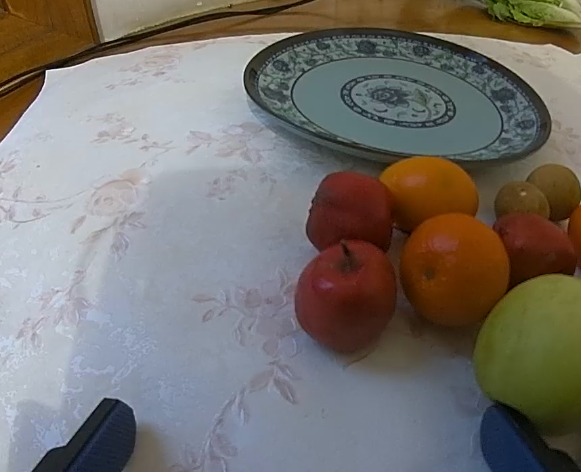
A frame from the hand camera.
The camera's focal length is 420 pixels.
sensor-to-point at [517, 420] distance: 8.3 centimeters
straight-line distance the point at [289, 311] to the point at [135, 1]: 44.3 centimeters
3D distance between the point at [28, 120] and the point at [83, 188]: 14.0 centimeters
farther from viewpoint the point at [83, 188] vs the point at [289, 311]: the point at [83, 188]
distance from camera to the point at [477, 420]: 10.4 centimeters
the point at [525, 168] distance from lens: 19.2 centimeters
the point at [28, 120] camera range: 26.6 centimeters
